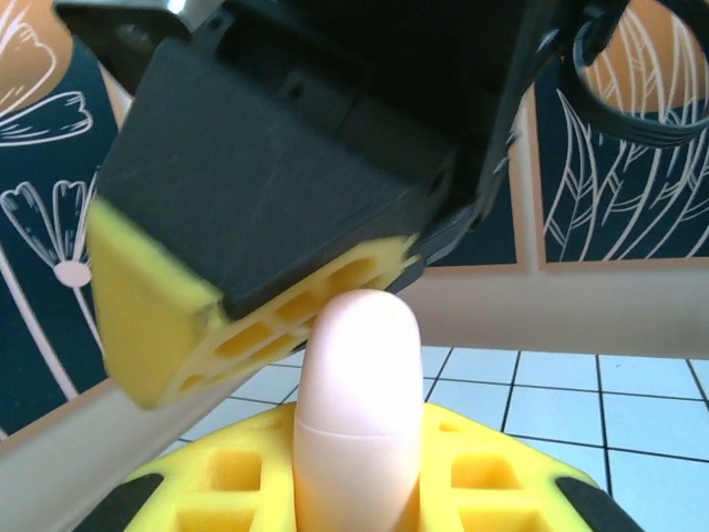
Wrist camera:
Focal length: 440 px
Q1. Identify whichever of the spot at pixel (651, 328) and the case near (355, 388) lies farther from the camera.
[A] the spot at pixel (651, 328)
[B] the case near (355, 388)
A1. [A] the spot at pixel (651, 328)

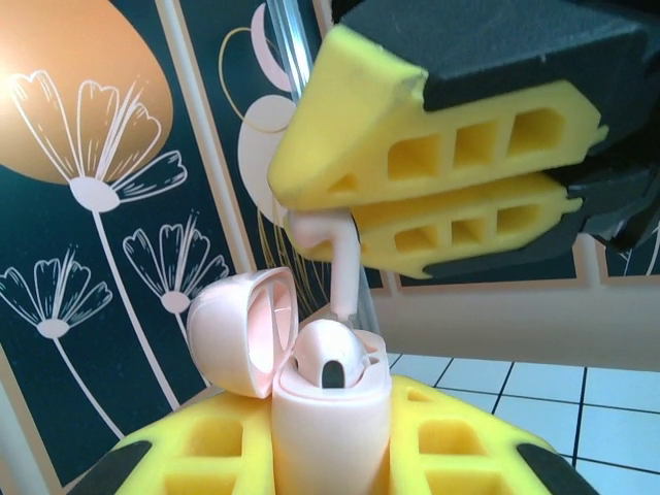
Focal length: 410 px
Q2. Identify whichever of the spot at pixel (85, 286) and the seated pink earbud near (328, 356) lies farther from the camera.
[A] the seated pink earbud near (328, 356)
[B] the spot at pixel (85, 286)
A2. [B] the spot at pixel (85, 286)

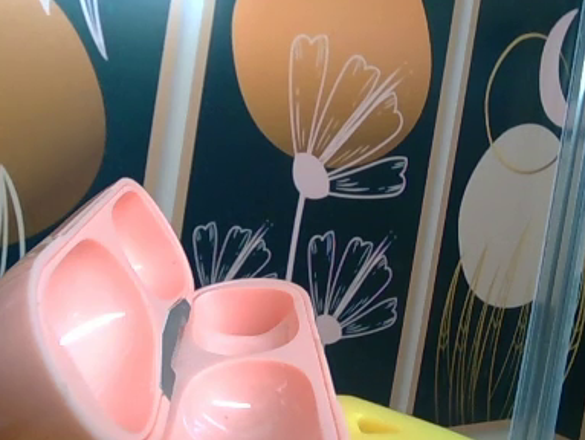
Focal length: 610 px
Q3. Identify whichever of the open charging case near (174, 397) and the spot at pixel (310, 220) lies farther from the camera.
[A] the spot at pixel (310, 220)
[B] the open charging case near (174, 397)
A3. [A] the spot at pixel (310, 220)

